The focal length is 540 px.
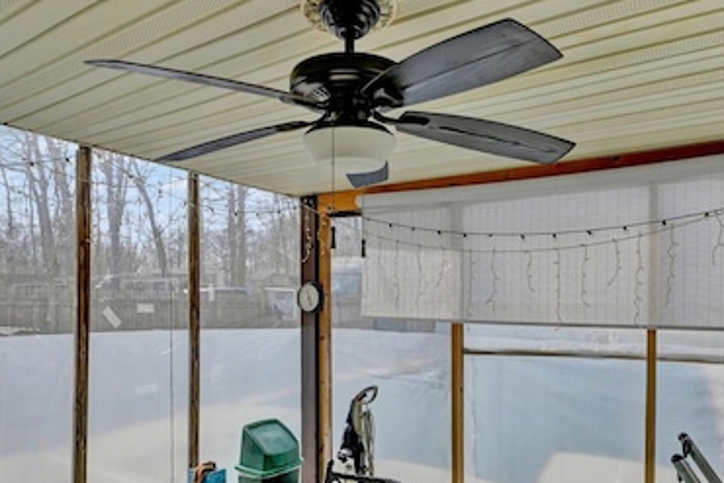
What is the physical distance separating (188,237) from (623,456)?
302 centimetres

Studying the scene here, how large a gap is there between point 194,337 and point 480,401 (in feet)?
6.47

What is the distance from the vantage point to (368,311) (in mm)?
3988

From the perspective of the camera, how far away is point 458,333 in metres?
3.70

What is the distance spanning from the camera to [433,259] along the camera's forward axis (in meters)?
3.72

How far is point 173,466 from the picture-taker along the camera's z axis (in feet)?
11.0

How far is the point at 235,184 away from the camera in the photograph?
3926 millimetres

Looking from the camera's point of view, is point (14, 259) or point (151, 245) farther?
point (151, 245)

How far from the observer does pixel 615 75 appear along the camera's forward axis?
2.03 m

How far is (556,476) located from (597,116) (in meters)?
2.20

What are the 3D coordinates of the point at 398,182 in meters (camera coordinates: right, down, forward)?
(0.26, -0.40, 3.95)

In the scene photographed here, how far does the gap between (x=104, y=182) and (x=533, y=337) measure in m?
2.74

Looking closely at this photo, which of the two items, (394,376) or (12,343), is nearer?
(12,343)

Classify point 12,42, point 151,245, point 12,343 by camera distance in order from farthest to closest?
point 151,245, point 12,343, point 12,42

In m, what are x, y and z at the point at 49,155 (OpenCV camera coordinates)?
(-1.61, -0.43, 2.89)

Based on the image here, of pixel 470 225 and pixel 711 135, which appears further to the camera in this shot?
pixel 470 225

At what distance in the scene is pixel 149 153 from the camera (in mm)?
3196

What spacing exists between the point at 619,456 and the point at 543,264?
1.23 metres

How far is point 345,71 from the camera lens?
140cm

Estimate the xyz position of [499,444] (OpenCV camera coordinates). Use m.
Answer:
(0.93, 1.37, 3.50)

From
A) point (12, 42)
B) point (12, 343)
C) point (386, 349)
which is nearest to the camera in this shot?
point (12, 42)

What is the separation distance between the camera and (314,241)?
174 inches

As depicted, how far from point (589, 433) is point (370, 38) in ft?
8.80
